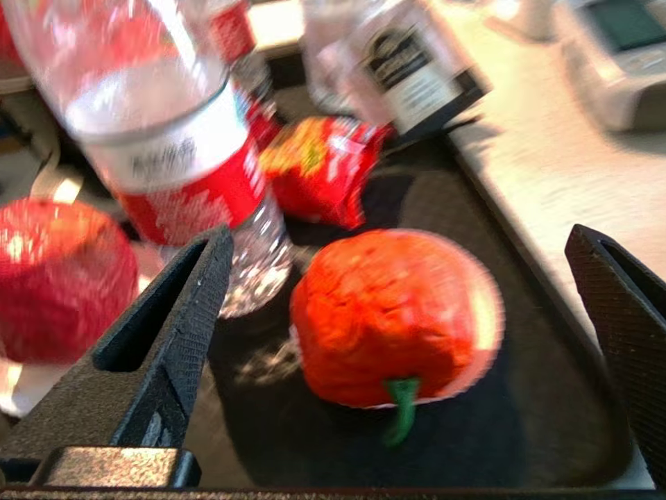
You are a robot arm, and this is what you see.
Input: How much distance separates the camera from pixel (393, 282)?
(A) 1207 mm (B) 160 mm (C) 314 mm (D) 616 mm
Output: (B)
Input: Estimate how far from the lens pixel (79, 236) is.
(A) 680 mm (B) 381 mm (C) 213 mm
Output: (C)
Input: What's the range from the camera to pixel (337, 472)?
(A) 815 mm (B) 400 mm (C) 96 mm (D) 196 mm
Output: (D)
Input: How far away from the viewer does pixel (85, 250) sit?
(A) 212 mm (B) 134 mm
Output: (A)
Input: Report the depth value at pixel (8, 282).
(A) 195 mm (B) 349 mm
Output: (A)
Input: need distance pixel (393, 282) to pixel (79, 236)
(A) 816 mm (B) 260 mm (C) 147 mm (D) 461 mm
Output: (C)
